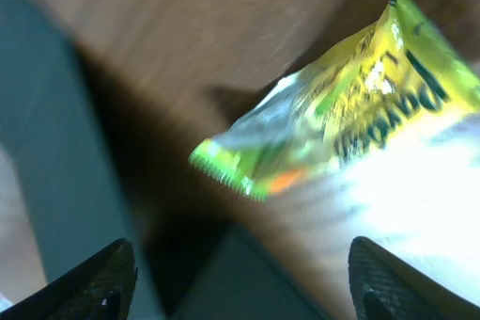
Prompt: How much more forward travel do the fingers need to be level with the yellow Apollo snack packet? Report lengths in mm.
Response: About 19 millimetres.

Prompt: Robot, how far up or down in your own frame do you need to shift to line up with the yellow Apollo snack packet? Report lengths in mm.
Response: 50 millimetres up.

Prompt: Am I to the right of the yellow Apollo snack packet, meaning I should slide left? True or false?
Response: False.

